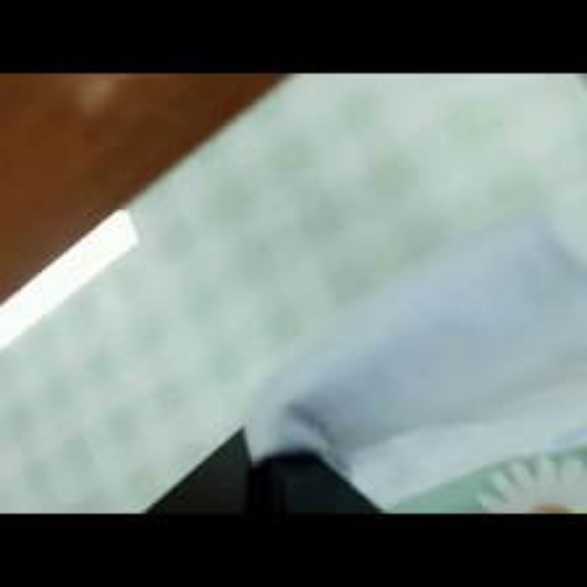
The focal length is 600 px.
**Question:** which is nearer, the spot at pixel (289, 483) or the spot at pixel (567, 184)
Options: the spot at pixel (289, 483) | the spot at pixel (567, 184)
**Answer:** the spot at pixel (289, 483)

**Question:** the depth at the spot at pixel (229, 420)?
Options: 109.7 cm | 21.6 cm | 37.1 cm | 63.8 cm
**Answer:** 63.8 cm

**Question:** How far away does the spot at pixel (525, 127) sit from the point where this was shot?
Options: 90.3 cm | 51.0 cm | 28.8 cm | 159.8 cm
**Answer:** 51.0 cm

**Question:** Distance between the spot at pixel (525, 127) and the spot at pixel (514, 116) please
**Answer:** 1.3 cm

